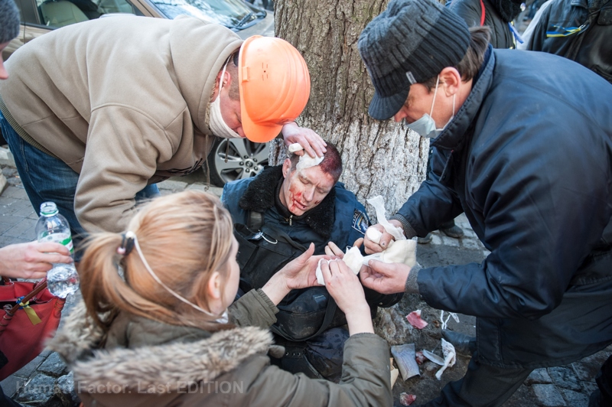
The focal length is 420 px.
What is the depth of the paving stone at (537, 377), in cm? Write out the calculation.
Edges: (525, 382), (551, 380)
True size: about 18.0 cm
Size in pixels = sqrt((551 - 525)^2 + (382 - 380)^2) = 26 px
Depth = focal length * true size / size in pixels = 420 * 18.0 / 26 = 290.8 cm
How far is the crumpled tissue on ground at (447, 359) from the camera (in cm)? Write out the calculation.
Edges: (445, 340), (438, 379)
True size: about 27.5 cm
Size in pixels = sqrt((445 - 438)^2 + (379 - 340)^2) = 40 px
Depth = focal length * true size / size in pixels = 420 * 27.5 / 40 = 288.8 cm
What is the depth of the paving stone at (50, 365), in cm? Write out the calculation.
Edges: (57, 353), (41, 371)
True size: about 15.8 cm
Size in pixels = sqrt((57 - 41)^2 + (371 - 353)^2) = 24 px
Depth = focal length * true size / size in pixels = 420 * 15.8 / 24 = 276.5 cm
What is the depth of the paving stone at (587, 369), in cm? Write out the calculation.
Edges: (571, 364), (599, 369)
True size: about 19.8 cm
Size in pixels = sqrt((599 - 571)^2 + (369 - 364)^2) = 28 px
Depth = focal length * true size / size in pixels = 420 * 19.8 / 28 = 297.0 cm
